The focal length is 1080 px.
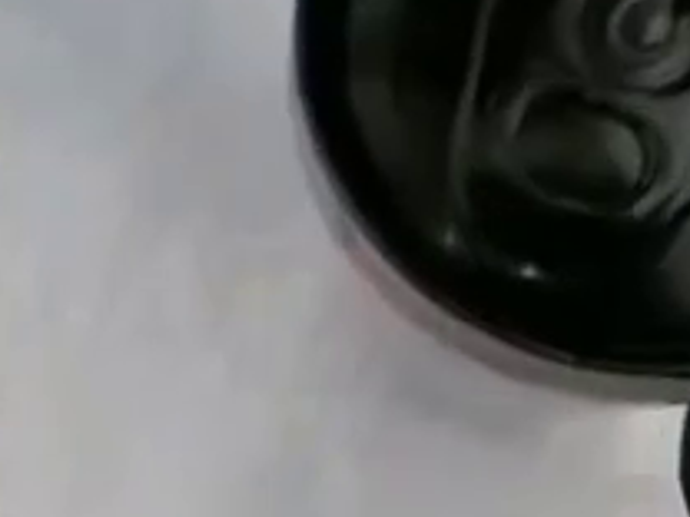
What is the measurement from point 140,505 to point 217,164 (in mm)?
79

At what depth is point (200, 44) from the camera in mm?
251

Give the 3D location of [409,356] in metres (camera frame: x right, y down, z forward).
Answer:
(0.013, 0.021, 0.236)

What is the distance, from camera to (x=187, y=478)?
0.234 meters

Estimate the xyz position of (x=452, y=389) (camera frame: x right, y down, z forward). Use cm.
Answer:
(2.2, 2.8, 23.4)

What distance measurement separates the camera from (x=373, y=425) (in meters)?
0.234

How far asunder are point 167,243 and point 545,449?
94mm

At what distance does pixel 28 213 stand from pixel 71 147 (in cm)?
1.9

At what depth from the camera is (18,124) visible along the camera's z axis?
0.823ft

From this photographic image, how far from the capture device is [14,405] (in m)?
0.239

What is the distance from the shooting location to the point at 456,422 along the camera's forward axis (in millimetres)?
233

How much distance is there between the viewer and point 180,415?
0.777ft

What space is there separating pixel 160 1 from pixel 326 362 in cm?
9.4

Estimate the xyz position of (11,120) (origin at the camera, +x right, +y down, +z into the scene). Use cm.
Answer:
(-8.0, -3.3, 25.1)

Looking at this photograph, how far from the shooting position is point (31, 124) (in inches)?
9.87

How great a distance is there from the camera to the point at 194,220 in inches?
9.61
